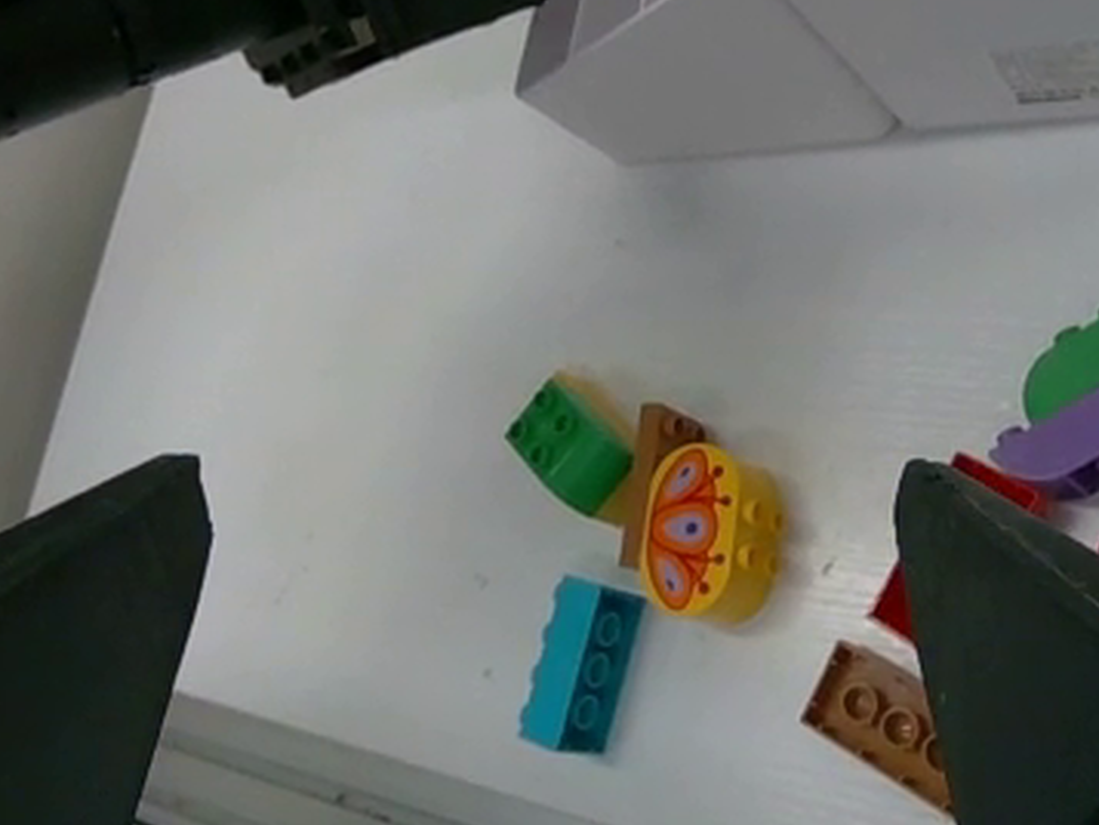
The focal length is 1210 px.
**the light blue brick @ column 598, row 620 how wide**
About 35 mm.

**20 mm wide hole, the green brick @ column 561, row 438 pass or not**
No.

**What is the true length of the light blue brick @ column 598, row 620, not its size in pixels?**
About 62 mm.

